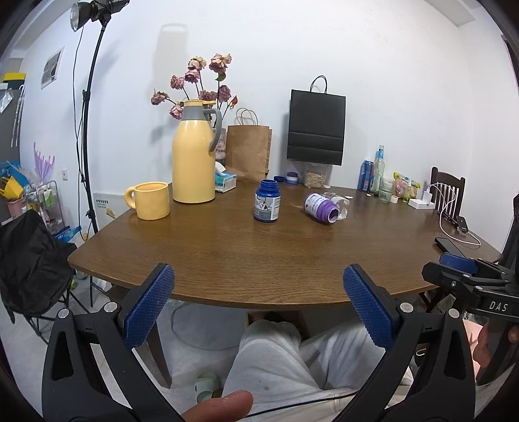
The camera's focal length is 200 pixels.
Operator: Width across the blue bottle, please.
Robot: Roughly 0.063 m.
Operator: Actual length of the blue bottle, please.
Robot: Roughly 0.106 m.
Operator: Which would the camera see as farther away: the yellow mug or the black paper bag near x=316, y=128?
Robot: The black paper bag.
Operator: Now determine: the tall yellow thermos or the wooden table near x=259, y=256, which is farther from the camera?
Robot: The tall yellow thermos.
Operator: What distance is the brown paper bag near x=249, y=153 from the camera at?
Robot: Roughly 0.891 m.
